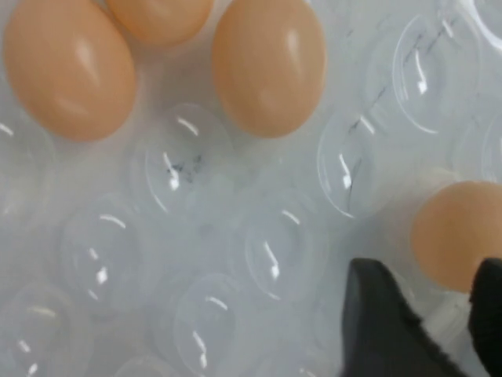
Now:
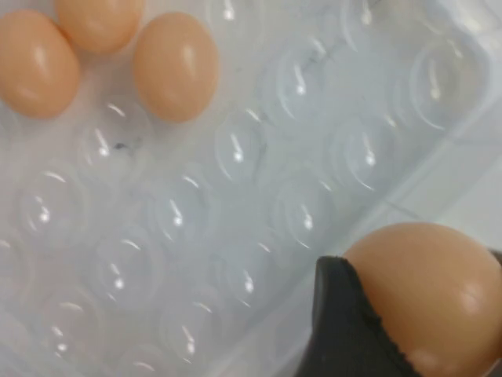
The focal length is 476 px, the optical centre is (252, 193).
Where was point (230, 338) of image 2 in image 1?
out of view
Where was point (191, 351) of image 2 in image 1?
out of view
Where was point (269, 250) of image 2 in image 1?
hidden
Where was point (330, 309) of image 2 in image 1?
on the gripper
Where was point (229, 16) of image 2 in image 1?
out of view
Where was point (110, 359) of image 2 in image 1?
out of view
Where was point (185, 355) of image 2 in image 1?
out of view
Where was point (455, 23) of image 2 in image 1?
out of view
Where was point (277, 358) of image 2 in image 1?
out of view
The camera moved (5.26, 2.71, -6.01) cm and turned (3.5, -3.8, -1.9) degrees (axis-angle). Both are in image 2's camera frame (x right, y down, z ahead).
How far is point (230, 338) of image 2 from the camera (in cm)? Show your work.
Same point in image 1: out of view, so can't triangulate
Depth ≈ 27.2 cm
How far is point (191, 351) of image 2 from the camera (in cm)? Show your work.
Same point in image 1: out of view, so can't triangulate
Depth ≈ 27.5 cm
